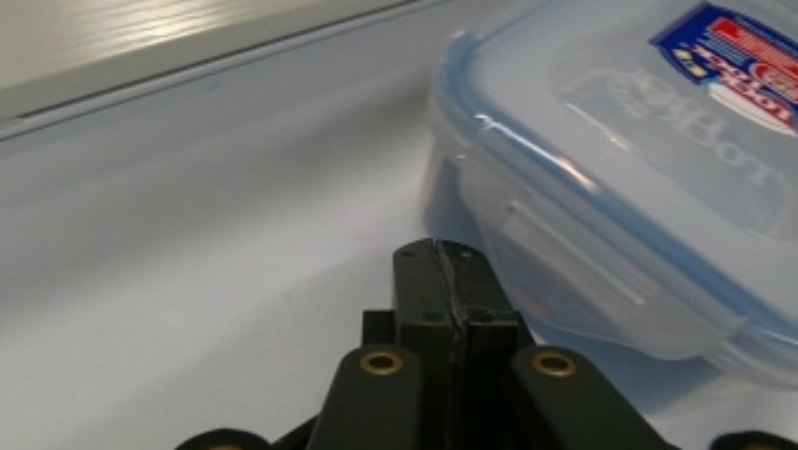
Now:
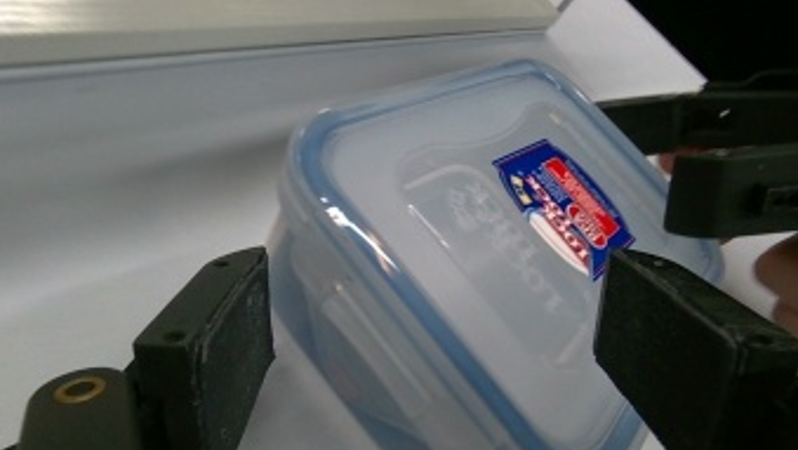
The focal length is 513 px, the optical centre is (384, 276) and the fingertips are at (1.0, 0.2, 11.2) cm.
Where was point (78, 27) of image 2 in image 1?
[199, 28]
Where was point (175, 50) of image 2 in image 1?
[290, 32]
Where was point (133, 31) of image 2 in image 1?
[247, 22]
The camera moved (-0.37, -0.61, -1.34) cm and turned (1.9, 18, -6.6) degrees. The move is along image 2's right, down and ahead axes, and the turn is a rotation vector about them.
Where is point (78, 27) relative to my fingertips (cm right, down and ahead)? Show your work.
In image 1: (199, 28)
Lens distortion: small
Without the rotation = (199, 28) rotated by (-1.9, -18, 6.6) degrees = (29, -25)
Parallax in y = -25 - 27 = -52 px
Pixels from centre = -25 - 276 = -301 px
Depth = (focal length * move down - pixels from centre * move ahead) / parallax = (513 * (-0.61) - (-301) * (-1.34)) / (-52) = (-312.93 - 403.34) / (-52) = -716.27 / (-52) = 13.8 cm
Right of the camera = (x - centre x) * depth / focal length = (78 - 384) * 13.8 / 513 = -8.2 cm
Down from the camera = (y - centre y) * depth / focal length = (27 - 276) * 13.8 / 513 = -6.7 cm
From the fingertips = (right, down, depth) - fingertips = (-8.2, -6.7, 13.8) - (1.0, 0.2, 11.2) = (-9.2, -6.9, 2.6) cm
If I closed now, would that point be between the fingertips? no
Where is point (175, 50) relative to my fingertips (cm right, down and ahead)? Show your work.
In image 1: (290, 32)
Lens distortion: small
Without the rotation = (290, 32) rotated by (-1.9, -18, 6.6) degrees = (143, 8)
Parallax in y = 8 - 50 = -42 px
Pixels from centre = 8 - 276 = -268 px
Depth = (focal length * move down - pixels from centre * move ahead) / parallax = (513 * (-0.61) - (-268) * (-1.34)) / (-42) = (-312.93 - 359.12) / (-42) = -672.05 / (-42) = 16.0 cm
Right of the camera = (x - centre x) * depth / focal length = (175 - 384) * 16.0 / 513 = -6.5 cm
Down from the camera = (y - centre y) * depth / focal length = (50 - 276) * 16.0 / 513 = -7.0 cm
From the fingertips = (right, down, depth) - fingertips = (-6.5, -7.0, 16.0) - (1.0, 0.2, 11.2) = (-7.5, -7.2, 4.8) cm
If I closed now, would that point be between the fingertips? no
